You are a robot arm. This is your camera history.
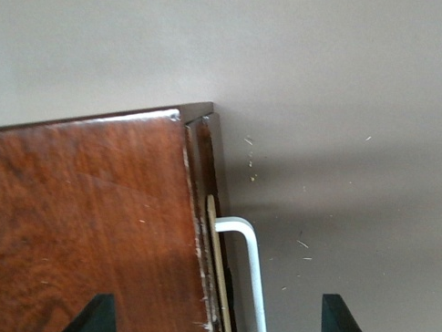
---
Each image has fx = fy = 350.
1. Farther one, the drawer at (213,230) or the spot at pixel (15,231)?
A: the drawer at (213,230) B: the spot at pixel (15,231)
A: the drawer at (213,230)
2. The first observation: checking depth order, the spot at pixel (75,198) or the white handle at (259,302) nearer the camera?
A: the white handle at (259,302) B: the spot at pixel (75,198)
B: the spot at pixel (75,198)
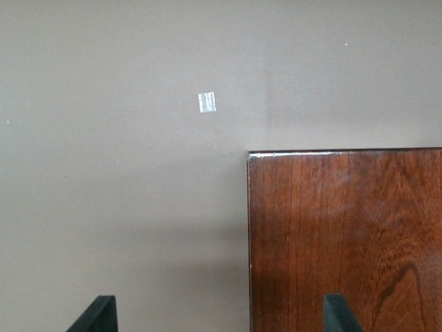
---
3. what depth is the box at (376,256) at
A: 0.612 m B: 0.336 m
B: 0.336 m
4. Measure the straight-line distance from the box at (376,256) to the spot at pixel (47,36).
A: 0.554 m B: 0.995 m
A: 0.554 m
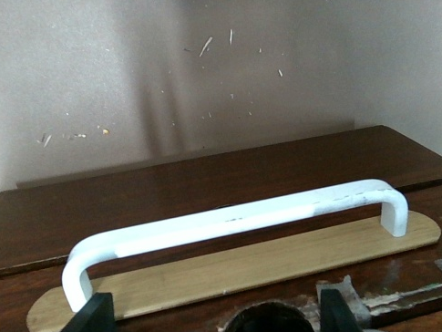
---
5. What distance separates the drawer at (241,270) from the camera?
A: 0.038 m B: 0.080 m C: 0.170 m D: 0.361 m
C: 0.170 m
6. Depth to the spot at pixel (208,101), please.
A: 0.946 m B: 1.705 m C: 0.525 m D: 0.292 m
D: 0.292 m
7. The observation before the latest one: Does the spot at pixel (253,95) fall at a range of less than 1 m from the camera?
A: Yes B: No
A: Yes
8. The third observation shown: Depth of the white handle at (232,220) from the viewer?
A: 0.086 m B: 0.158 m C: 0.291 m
B: 0.158 m
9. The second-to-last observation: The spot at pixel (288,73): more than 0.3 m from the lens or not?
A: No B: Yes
B: Yes
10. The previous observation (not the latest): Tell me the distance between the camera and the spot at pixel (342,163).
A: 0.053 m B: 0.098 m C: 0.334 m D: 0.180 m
C: 0.334 m
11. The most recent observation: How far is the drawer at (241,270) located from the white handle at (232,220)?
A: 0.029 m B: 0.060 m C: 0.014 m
A: 0.029 m
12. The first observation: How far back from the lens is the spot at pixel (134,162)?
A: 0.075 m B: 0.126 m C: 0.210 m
C: 0.210 m
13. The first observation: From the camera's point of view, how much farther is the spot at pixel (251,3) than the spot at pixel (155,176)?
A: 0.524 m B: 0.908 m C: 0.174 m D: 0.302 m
C: 0.174 m
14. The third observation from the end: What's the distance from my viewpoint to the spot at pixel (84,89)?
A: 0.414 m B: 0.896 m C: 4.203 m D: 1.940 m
A: 0.414 m
